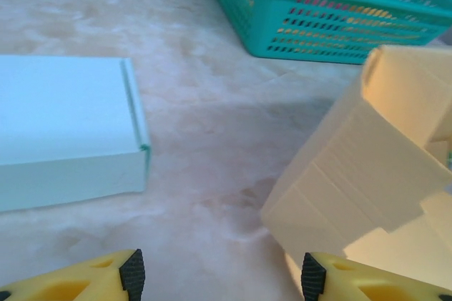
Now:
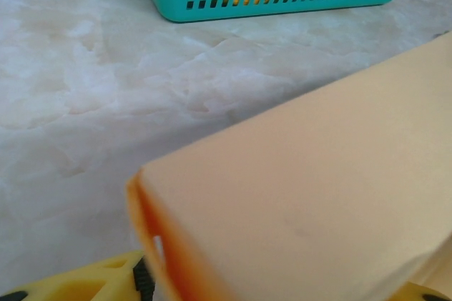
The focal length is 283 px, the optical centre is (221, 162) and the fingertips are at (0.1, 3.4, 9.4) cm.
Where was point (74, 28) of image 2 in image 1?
[194, 49]
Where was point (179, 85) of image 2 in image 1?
[260, 96]
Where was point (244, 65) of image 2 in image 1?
[298, 91]
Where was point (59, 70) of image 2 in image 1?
[191, 74]
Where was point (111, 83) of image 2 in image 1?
[221, 87]
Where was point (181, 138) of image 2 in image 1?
[264, 126]
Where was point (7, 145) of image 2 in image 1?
[171, 111]
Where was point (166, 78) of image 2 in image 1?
[253, 90]
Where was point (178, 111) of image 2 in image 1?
[261, 111]
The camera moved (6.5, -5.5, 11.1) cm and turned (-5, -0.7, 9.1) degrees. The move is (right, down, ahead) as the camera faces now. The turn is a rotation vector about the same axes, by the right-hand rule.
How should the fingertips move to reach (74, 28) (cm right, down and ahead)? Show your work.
In image 1: (194, 49)
Lens distortion: small
Without the rotation = (194, 49) rotated by (5, 0.7, -9.1) degrees = (176, 25)
Shift in x = 176 - 74 = 102 px
Pixels from centre = 176 - 221 = -45 px
Depth = (focal length · move right - pixels from centre · move ahead) / shift = (283 · 6.5 - (-45) · 11.1) / 102 = (1839.5 - (-499.5)) / 102 = 2339 / 102 = 22.9 cm
Right of the camera ≈ -12.1 cm
Down from the camera ≈ -11.1 cm
From the fingertips = (right, down, depth) - fingertips = (-12.1, -11.1, 22.9) - (0.1, 3.4, 9.4) = (-12.2, -14.5, 13.5) cm
Is that point where the fingertips would close? no
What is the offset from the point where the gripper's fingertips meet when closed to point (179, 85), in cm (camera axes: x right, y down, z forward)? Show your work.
In image 1: (260, 96)
Lens distortion: small
Without the rotation = (260, 96) rotated by (5, 0.7, -9.1) degrees = (251, 63)
Shift in x = 251 - 179 = 72 px
Pixels from centre = 251 - 221 = 30 px
Depth = (focal length · move right - pixels from centre · move ahead) / shift = (283 · 6.5 - 30 · 11.1) / 72 = (1839.5 - 333) / 72 = 1506.5 / 72 = 20.9 cm
Right of the camera = (x - centre x) · depth / focal length = (179 - 221) · 20.9 / 283 = -3.1 cm
Down from the camera = (y - centre y) · depth / focal length = (85 - 162) · 20.9 / 283 = -5.7 cm
From the fingertips = (right, down, depth) - fingertips = (-3.1, -5.7, 20.9) - (0.1, 3.4, 9.4) = (-3.2, -9.1, 11.5) cm
Is that point where the fingertips would close? no
